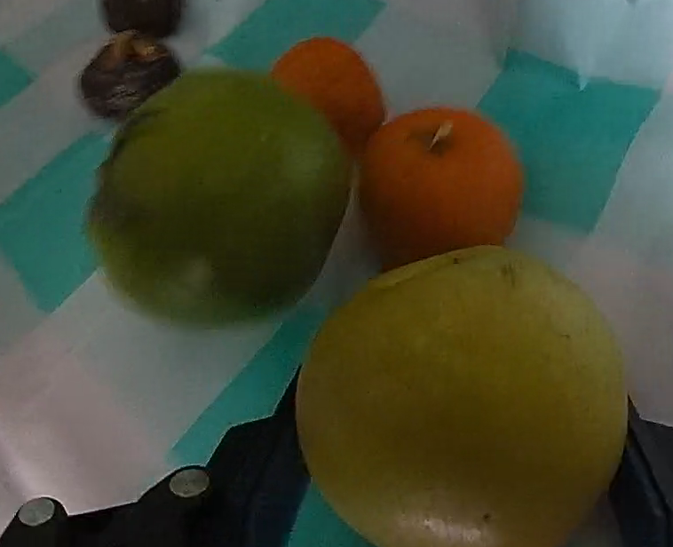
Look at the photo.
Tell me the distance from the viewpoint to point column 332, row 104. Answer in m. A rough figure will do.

0.15 metres.

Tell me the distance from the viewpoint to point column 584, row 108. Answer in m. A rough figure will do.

0.15 metres.

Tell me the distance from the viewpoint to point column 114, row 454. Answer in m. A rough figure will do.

0.13 metres.

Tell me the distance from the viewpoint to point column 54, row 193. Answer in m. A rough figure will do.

0.17 metres.

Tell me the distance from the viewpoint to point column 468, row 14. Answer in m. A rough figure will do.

0.18 metres.

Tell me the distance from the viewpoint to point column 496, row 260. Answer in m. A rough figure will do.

0.09 metres.

